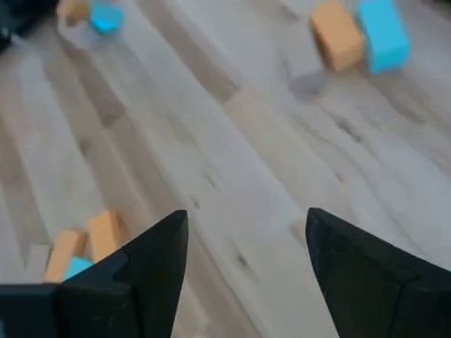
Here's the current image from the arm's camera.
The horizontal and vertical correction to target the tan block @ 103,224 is 137 mm left and 117 mm down.
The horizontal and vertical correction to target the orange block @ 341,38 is 104 mm right and 72 mm up.
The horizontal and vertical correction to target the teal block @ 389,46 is 139 mm right and 65 mm up.
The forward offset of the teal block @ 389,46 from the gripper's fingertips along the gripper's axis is 190 mm.
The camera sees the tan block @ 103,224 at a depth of 334 mm.
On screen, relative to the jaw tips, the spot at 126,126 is higher.
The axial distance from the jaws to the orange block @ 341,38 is 211 mm.
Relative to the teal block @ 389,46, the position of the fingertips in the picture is lower.
